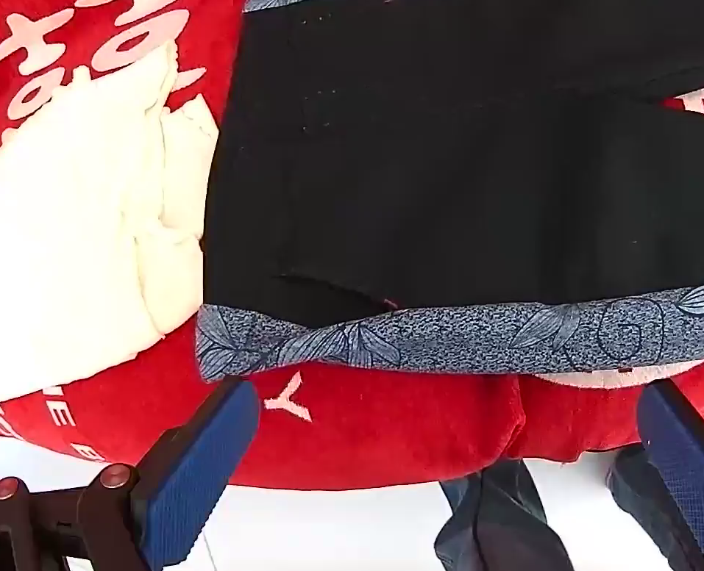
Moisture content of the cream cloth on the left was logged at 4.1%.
**Depth of point [87, 433] from the viewer?**
15.0 in

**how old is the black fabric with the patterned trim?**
Can't tell its age from the photo.

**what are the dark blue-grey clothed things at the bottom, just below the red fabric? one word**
Legs

**Looking at this photo, would you say point [618, 192] is nearer to the camera than the white garment located at [66, 218]? Answer yes or no.**
Yes

**Measure the straight-line distance from the white garment located at [66, 218] to point [175, 459].**
15.6 in

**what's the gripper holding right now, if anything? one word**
Nothing

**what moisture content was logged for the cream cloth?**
It was logged at 4.1%.

